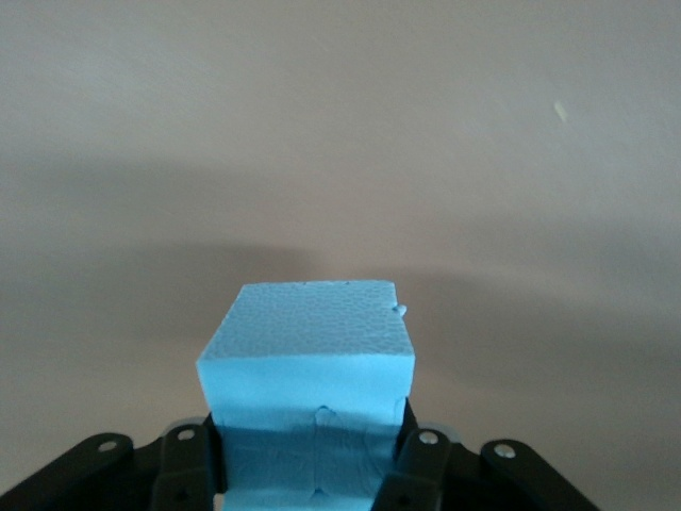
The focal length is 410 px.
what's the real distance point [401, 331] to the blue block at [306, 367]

About 31mm

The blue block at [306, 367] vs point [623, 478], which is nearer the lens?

The blue block at [306, 367]

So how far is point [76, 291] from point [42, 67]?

About 142mm

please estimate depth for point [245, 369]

About 114mm

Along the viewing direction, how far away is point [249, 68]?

About 244mm

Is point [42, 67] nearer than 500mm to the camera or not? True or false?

True

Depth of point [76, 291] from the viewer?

About 281mm

